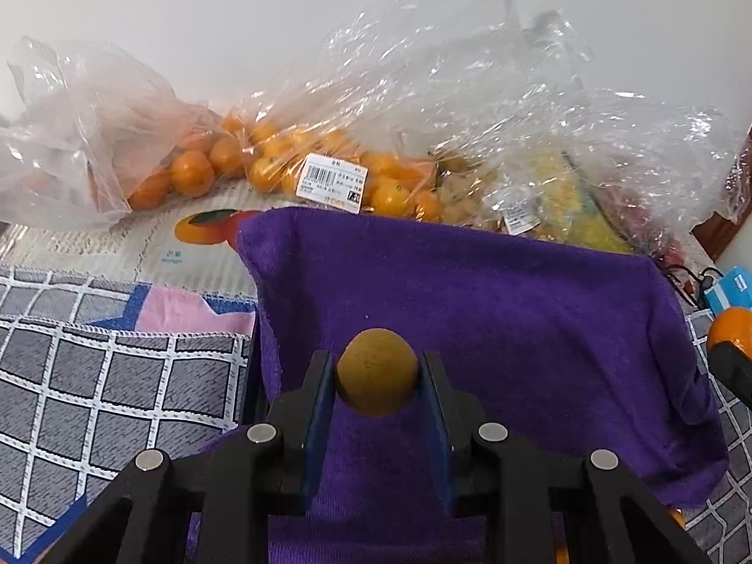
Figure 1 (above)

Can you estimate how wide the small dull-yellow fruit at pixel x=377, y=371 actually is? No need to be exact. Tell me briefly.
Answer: About 28 millimetres across.
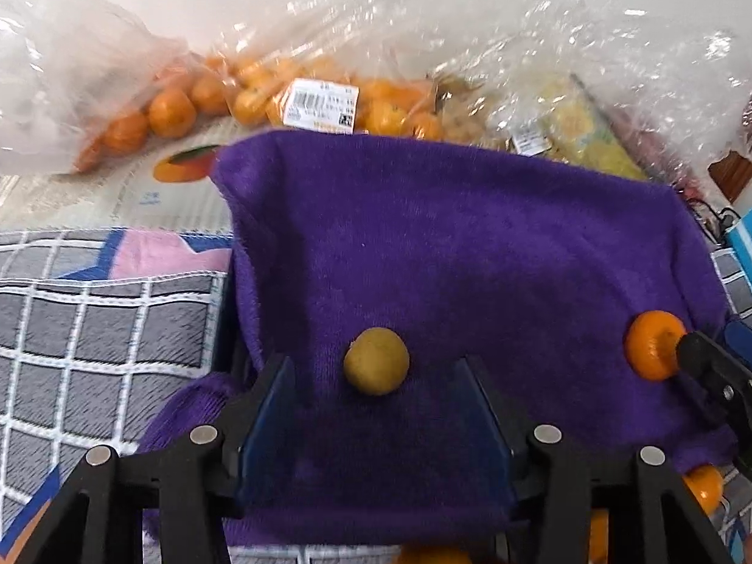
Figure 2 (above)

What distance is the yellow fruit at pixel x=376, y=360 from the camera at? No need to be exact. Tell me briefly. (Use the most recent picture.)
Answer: The yellow fruit at pixel x=376, y=360 sits about 146 millimetres away.
